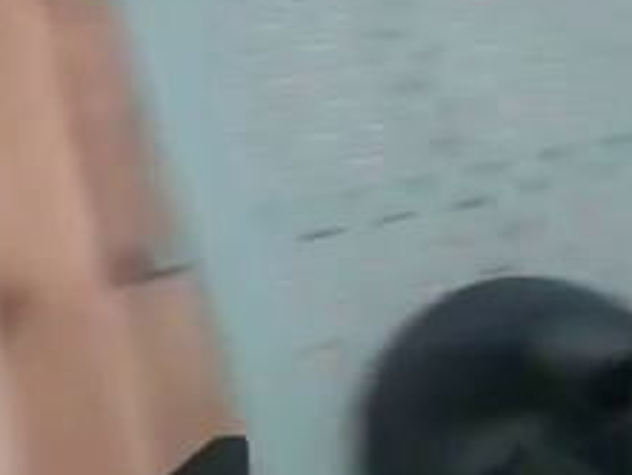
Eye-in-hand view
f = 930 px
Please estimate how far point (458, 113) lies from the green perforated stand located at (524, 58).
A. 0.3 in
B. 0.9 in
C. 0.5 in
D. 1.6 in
B
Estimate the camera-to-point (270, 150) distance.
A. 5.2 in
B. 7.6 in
B
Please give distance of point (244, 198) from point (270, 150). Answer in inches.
0.5 in.
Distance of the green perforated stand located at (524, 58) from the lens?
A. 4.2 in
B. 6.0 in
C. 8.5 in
C
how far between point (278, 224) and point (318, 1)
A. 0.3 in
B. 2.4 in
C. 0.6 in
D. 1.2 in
B
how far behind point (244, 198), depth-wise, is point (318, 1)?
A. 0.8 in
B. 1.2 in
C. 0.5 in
B
